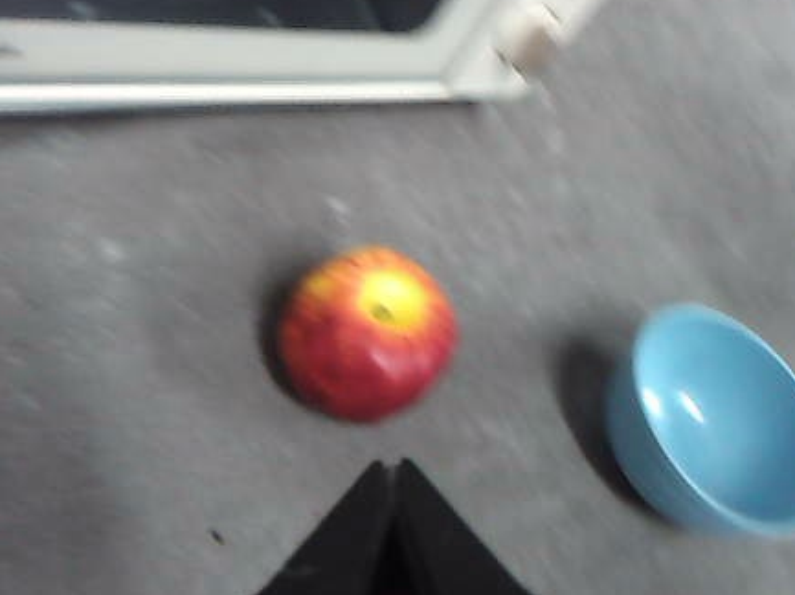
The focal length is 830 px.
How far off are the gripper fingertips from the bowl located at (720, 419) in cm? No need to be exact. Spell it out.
forty centimetres
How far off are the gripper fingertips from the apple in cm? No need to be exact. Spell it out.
twenty-three centimetres
